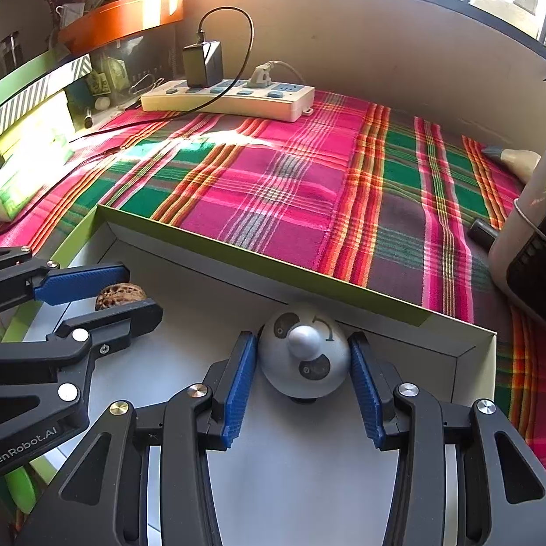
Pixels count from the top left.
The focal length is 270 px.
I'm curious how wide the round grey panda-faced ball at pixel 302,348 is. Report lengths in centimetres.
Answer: ~4.3 centimetres
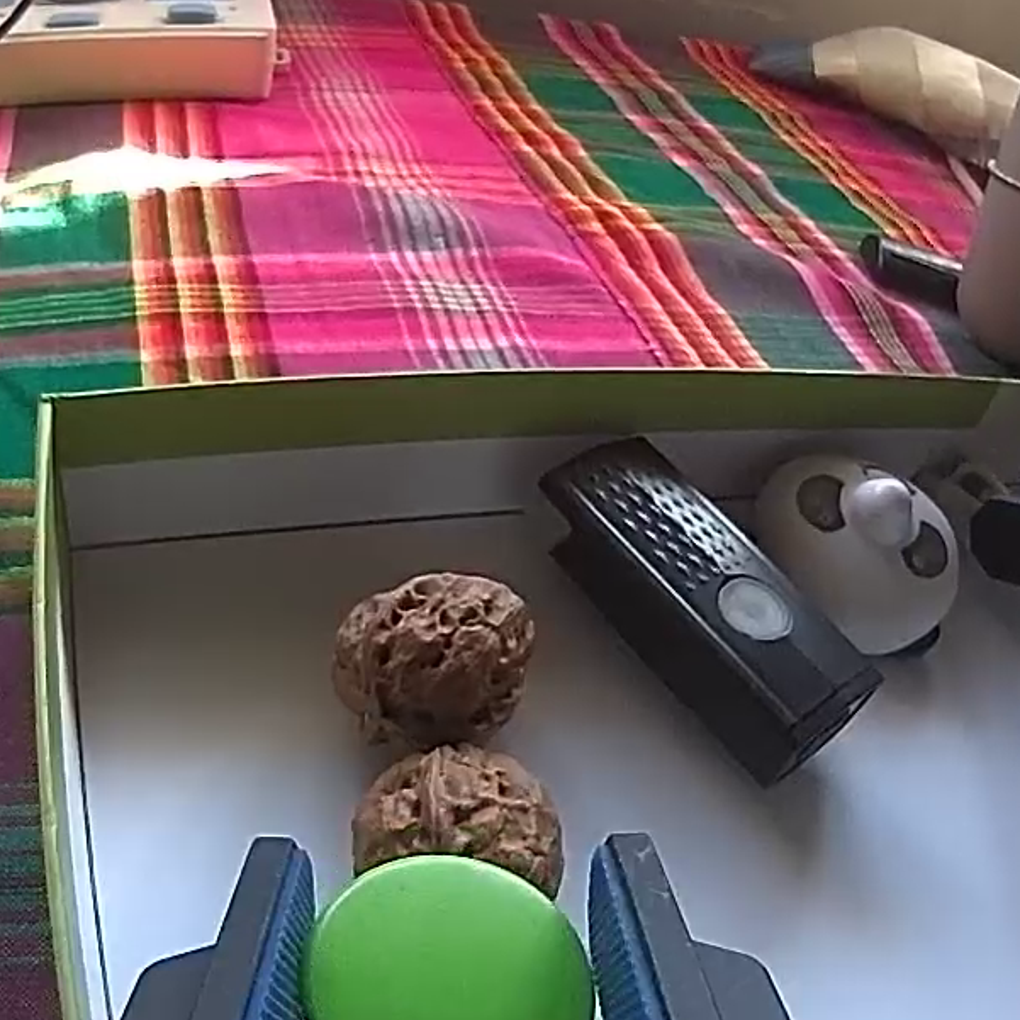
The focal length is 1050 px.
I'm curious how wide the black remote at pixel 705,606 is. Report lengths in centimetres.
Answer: ~2.8 centimetres
